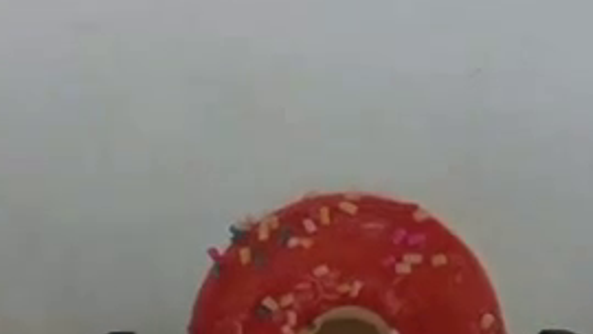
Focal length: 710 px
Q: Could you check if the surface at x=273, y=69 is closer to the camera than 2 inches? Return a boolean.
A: false
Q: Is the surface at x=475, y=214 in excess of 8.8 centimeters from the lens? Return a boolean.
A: true
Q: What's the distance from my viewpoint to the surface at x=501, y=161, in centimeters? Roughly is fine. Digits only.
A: 13
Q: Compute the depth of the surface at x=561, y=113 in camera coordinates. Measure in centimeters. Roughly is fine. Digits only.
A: 13
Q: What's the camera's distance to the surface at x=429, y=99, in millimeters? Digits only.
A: 129
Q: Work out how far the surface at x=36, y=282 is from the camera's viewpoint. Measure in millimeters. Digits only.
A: 117
